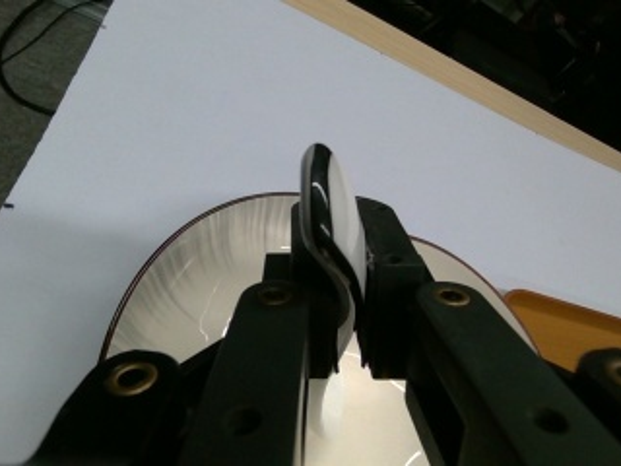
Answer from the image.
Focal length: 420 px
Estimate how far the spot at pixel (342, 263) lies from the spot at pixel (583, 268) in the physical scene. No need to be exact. distance from the spot at pixel (583, 268) to the spot at pixel (342, 263) is roughly 35 centimeters
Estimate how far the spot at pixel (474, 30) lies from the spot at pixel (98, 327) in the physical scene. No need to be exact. distance from the spot at pixel (98, 327) to the spot at pixel (474, 30) is roughly 125 centimeters
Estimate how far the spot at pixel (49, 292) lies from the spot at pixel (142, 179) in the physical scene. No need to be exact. distance from the spot at pixel (142, 179) to the spot at pixel (49, 292) is roughly 7 centimeters
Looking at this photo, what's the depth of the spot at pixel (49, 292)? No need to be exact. Seen from the camera, the spot at pixel (49, 292) lies at a depth of 16 centimeters.
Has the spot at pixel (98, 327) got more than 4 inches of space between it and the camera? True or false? true
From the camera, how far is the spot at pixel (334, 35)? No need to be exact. From the lens, the spot at pixel (334, 35) is about 34 centimeters away.
